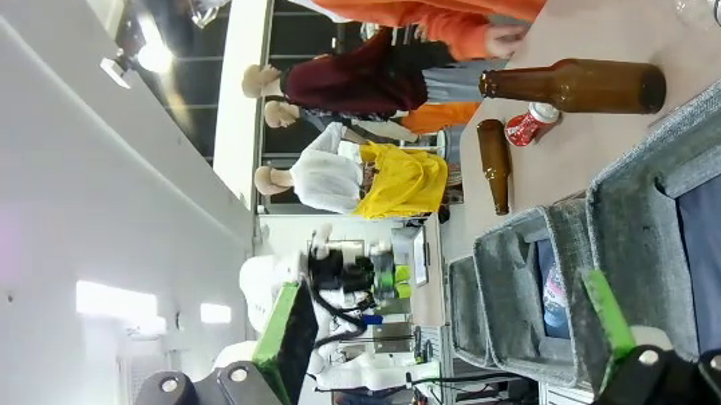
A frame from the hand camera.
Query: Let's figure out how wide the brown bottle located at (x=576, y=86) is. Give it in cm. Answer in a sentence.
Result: For the brown bottle located at (x=576, y=86), the width is 5.1cm.
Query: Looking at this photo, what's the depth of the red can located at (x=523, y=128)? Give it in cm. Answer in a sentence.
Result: The red can located at (x=523, y=128) lies at roughly 76.7cm from the camera.
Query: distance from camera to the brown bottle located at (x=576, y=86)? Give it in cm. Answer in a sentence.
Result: Along the camera's viewing axis, the brown bottle located at (x=576, y=86) is 44.2cm out.
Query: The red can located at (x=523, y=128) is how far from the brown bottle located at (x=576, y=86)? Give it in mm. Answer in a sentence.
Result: The direct distance between the brown bottle located at (x=576, y=86) and the red can located at (x=523, y=128) works out to 326mm.
